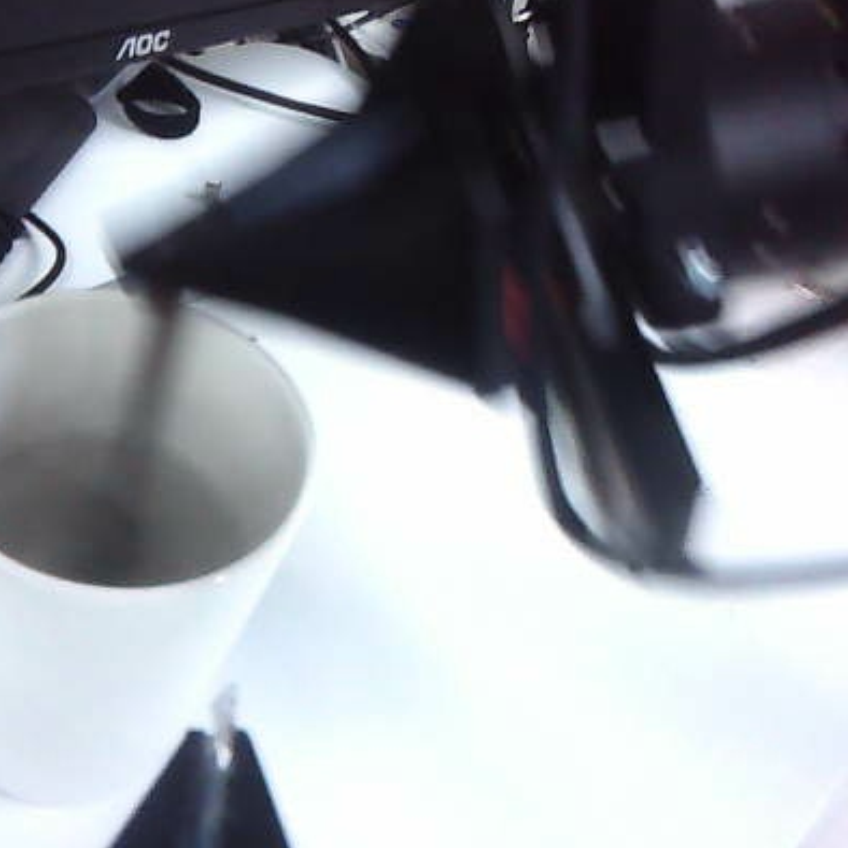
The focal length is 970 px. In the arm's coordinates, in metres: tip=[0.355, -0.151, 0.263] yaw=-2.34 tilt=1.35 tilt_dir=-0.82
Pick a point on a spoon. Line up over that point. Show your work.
Spoon: pixel (145, 399)
Spot straight below the gripper: below the image
Error right in the image ≈ -0.017 m
Error up in the image ≈ 0.127 m
Image right, in the arm's axes = (cos(yaw), sin(yaw)) = (cos(-2.34), sin(-2.34)) = (-0.696, -0.718)
Image up, in the arm's axes = (-sin(yaw), cos(yaw)) = (0.718, -0.696)
Move = error right × image right + error up × image up = -0.017 × (-0.696, -0.718) + 0.127 × (0.718, -0.696) = (0.103, -0.076) m
Target = tip + move = (0.355, -0.151) + (0.103, -0.076) = (0.458, -0.227) m
Length of the move = √(0.103² + (-0.076)²) = 0.128 m
Already lined up (within 0.02 m)? 0.128 ≥ 0.02, so no
